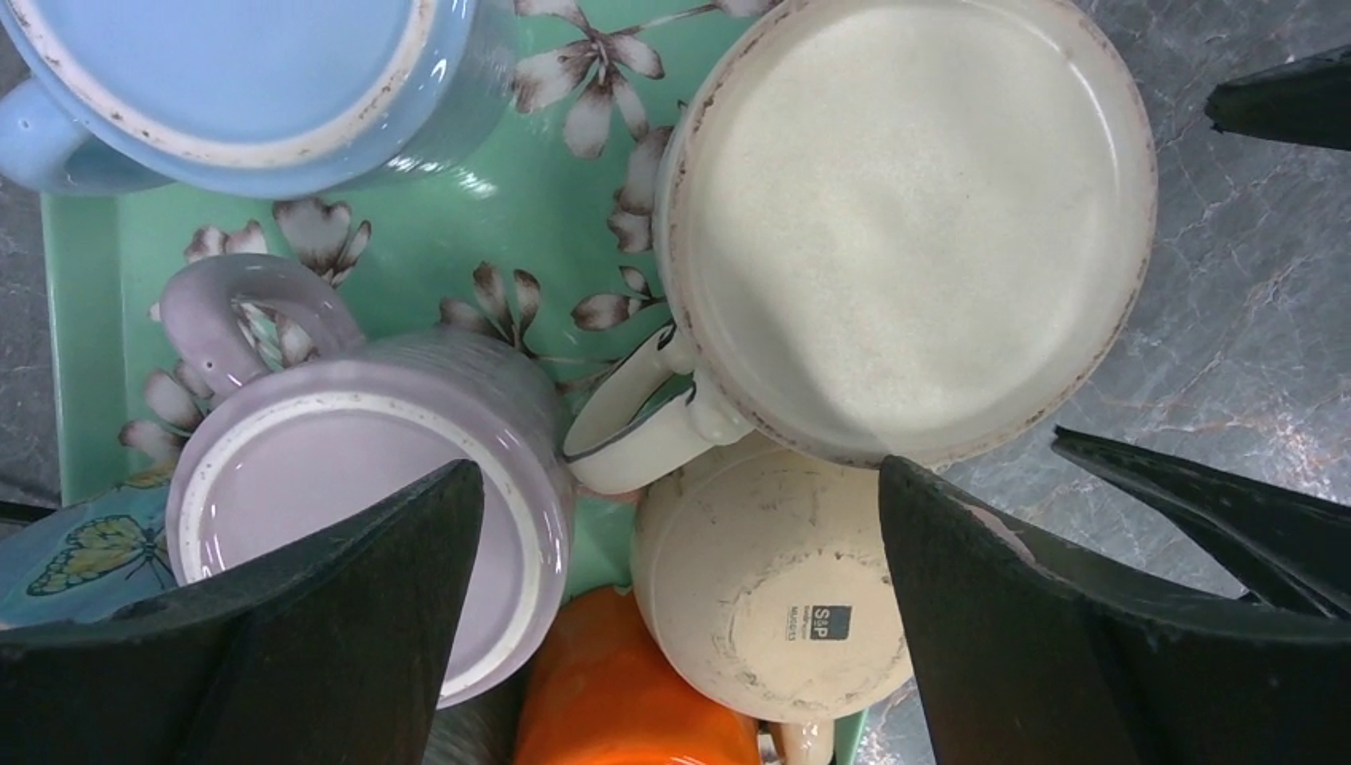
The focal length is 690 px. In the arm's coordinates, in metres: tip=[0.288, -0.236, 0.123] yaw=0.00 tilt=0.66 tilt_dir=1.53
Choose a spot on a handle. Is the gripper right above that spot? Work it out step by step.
Handle: at (222, 279)
Going straight down, the gripper lands at: (676, 448)
Gap right in the image ≈ -0.119 m
Gap up in the image ≈ 0.040 m
Image right, in the arm's axes = (cos(yaw), sin(yaw)) = (cos(0.00), sin(0.00)) = (1.000, 0.000)
Image up, in the arm's axes = (-sin(yaw), cos(yaw)) = (0.000, 1.000)
Move = gap right × image right + gap up × image up = -0.119 × (1.000, 0.000) + 0.040 × (0.000, 1.000) = (-0.119, 0.040) m
New position = tip + move = (0.288, -0.236) + (-0.119, 0.040) = (0.169, -0.196) m
Distance to move = √((-0.119)² + 0.040²) = 0.126 m
Lined up (within 0.02 m)? 0.126 ≥ 0.02, so no
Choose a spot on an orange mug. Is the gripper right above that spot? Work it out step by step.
Orange mug: at (612, 713)
Going straight down, the gripper lands at: (676, 448)
Gap right in the image ≈ -0.020 m
Gap up in the image ≈ -0.093 m
Image right, in the arm's axes = (cos(yaw), sin(yaw)) = (cos(0.00), sin(0.00)) = (1.000, 0.000)
Image up, in the arm's axes = (-sin(yaw), cos(yaw)) = (0.000, 1.000)
Move = gap right × image right + gap up × image up = -0.020 × (1.000, 0.000) + (-0.093) × (0.000, 1.000) = (-0.020, -0.093) m
New position = tip + move = (0.288, -0.236) + (-0.020, -0.093) = (0.268, -0.329) m
Distance to move = √((-0.020)² + (-0.093)²) = 0.095 m
Lined up (within 0.02 m)? 0.095 ≥ 0.02, so no
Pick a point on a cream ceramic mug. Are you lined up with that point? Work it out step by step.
Cream ceramic mug: at (907, 184)
Going straight down, the gripper lands at: (676, 448)
Gap right in the image ≈ 0.046 m
Gap up in the image ≈ 0.059 m
Image right, in the arm's axes = (cos(yaw), sin(yaw)) = (cos(0.00), sin(0.00)) = (1.000, 0.000)
Image up, in the arm's axes = (-sin(yaw), cos(yaw)) = (0.000, 1.000)
Move = gap right × image right + gap up × image up = 0.046 × (1.000, 0.000) + 0.059 × (0.000, 1.000) = (0.046, 0.059) m
New position = tip + move = (0.288, -0.236) + (0.046, 0.059) = (0.334, -0.177) m
Distance to move = √(0.046² + 0.059²) = 0.075 m
Lined up (within 0.02 m)? 0.075 ≥ 0.02, so no
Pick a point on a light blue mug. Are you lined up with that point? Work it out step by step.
Light blue mug: at (265, 99)
Going straight down, the gripper lands at: (676, 448)
Gap right in the image ≈ -0.087 m
Gap up in the image ≈ 0.079 m
Image right, in the arm's axes = (cos(yaw), sin(yaw)) = (cos(0.00), sin(0.00)) = (1.000, 0.000)
Image up, in the arm's axes = (-sin(yaw), cos(yaw)) = (0.000, 1.000)
Move = gap right × image right + gap up × image up = -0.087 × (1.000, 0.000) + 0.079 × (0.000, 1.000) = (-0.087, 0.079) m
New position = tip + move = (0.288, -0.236) + (-0.087, 0.079) = (0.201, -0.157) m
Distance to move = √((-0.087)² + 0.079²) = 0.118 m
Lined up (within 0.02 m)? 0.118 ≥ 0.02, so no
